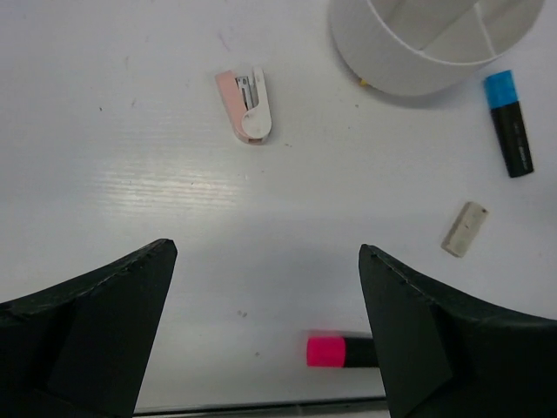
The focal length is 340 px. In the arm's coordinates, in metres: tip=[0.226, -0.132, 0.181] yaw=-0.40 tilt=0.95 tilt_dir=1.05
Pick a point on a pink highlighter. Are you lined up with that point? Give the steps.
Pink highlighter: pixel (335, 352)
Going straight down, the gripper lands at: (243, 240)
Offset right in the picture: about 0.082 m
Offset up in the picture: about -0.100 m
Picture right, in the arm's axes = (cos(yaw), sin(yaw)) = (cos(-0.40), sin(-0.40)) = (0.921, -0.389)
Picture up, in the arm's axes = (-sin(yaw), cos(yaw)) = (0.389, 0.921)
Move = offset right * picture right + offset up * picture up = 0.082 * (0.921, -0.389) + (-0.100) * (0.389, 0.921) = (0.037, -0.124) m
Goal = tip + move = (0.226, -0.132) + (0.037, -0.124) = (0.263, -0.256) m
Distance to move = sqrt(0.037^2 + (-0.124)^2) = 0.129 m
Lined up (within 0.02 m)? 0.129 >= 0.02, so no
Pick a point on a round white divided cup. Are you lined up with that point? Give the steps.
Round white divided cup: pixel (444, 47)
Going straight down, the gripper lands at: (243, 240)
Offset right in the picture: about 0.158 m
Offset up in the picture: about 0.159 m
Picture right, in the arm's axes = (cos(yaw), sin(yaw)) = (cos(-0.40), sin(-0.40)) = (0.921, -0.389)
Picture up, in the arm's axes = (-sin(yaw), cos(yaw)) = (0.389, 0.921)
Move = offset right * picture right + offset up * picture up = 0.158 * (0.921, -0.389) + 0.159 * (0.389, 0.921) = (0.207, 0.085) m
Goal = tip + move = (0.226, -0.132) + (0.207, 0.085) = (0.433, -0.047) m
Distance to move = sqrt(0.207^2 + 0.085^2) = 0.224 m
Lined up (within 0.02 m)? 0.224 >= 0.02, so no
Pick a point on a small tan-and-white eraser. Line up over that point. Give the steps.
Small tan-and-white eraser: pixel (463, 232)
Going straight down, the gripper lands at: (243, 240)
Offset right in the picture: about 0.214 m
Offset up in the picture: about 0.007 m
Picture right, in the arm's axes = (cos(yaw), sin(yaw)) = (cos(-0.40), sin(-0.40)) = (0.921, -0.389)
Picture up, in the arm's axes = (-sin(yaw), cos(yaw)) = (0.389, 0.921)
Move = offset right * picture right + offset up * picture up = 0.214 * (0.921, -0.389) + 0.007 * (0.389, 0.921) = (0.200, -0.077) m
Goal = tip + move = (0.226, -0.132) + (0.200, -0.077) = (0.426, -0.209) m
Distance to move = sqrt(0.200^2 + (-0.077)^2) = 0.214 m
Lined up already (within 0.02 m)? 0.214 >= 0.02, so no
